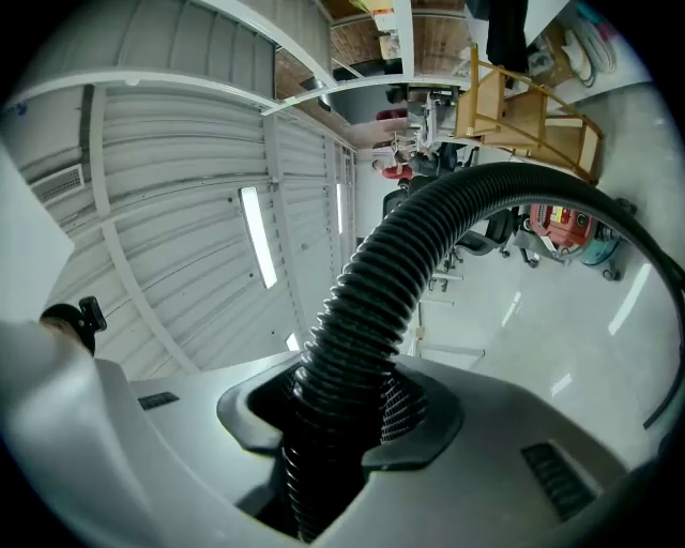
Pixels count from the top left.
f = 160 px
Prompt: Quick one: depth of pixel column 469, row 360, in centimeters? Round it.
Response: It's 146 cm away.

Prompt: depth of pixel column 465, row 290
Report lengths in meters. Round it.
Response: 2.01 m.

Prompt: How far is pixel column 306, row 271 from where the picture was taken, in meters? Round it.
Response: About 3.54 m from the camera.

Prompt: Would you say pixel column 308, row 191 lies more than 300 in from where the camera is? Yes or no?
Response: No.

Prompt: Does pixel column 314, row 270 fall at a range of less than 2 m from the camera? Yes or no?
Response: No.

